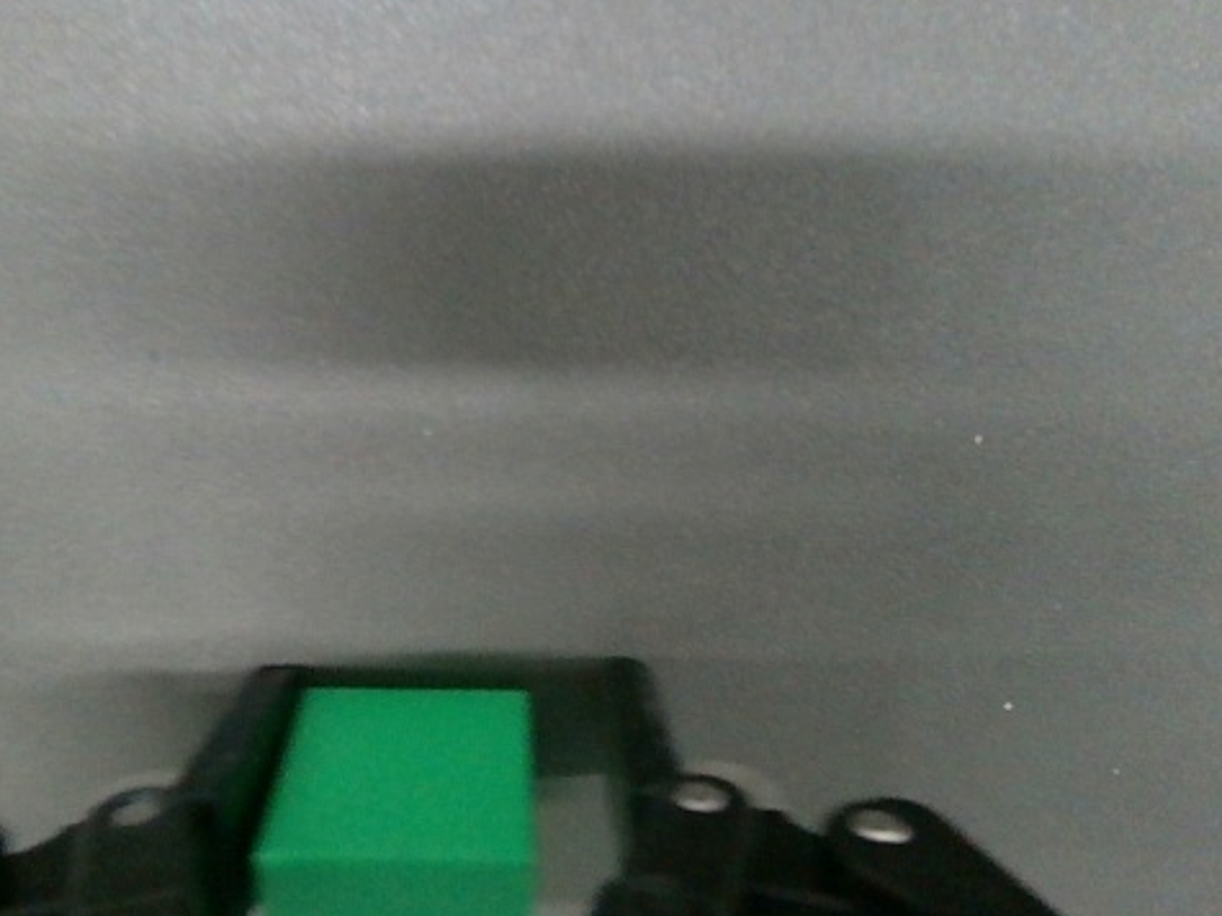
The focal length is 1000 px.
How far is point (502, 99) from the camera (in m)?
0.119
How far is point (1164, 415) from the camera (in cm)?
13.3
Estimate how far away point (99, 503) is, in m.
0.134
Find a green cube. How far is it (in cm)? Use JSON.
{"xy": [397, 860], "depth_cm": 11.5}
